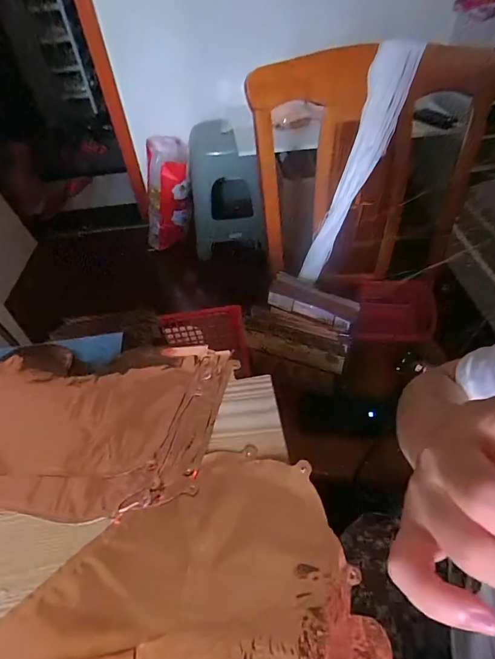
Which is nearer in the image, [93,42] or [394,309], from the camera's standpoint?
[394,309]

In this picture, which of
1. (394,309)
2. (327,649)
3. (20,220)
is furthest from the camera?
(20,220)

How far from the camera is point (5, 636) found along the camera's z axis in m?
0.312

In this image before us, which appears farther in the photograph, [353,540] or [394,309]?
[394,309]

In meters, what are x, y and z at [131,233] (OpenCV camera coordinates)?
(-0.582, -0.482, 1.933)

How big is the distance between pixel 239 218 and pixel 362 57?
3.836ft

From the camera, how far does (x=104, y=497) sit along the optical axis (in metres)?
0.375

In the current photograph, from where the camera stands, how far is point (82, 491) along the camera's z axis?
381 mm

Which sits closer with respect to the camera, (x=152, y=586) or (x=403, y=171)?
(x=152, y=586)

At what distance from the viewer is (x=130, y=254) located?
1.971 meters

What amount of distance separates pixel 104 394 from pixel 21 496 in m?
0.128

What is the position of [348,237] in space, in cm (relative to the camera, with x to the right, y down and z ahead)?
(23.4, -21.3, 89.5)

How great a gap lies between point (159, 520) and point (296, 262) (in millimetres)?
2008

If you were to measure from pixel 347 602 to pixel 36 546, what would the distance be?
278 millimetres

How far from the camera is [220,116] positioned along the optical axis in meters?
1.743

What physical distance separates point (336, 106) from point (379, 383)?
0.603 m

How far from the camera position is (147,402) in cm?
44.6

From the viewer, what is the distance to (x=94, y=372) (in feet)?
1.603

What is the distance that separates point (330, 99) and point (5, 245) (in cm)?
140.3

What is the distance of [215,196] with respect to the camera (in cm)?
176.5

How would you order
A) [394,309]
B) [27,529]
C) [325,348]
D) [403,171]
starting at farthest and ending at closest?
[394,309] > [403,171] > [325,348] > [27,529]

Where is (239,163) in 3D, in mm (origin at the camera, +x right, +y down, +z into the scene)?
(-35, -707, 1640)

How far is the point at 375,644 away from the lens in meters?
0.293
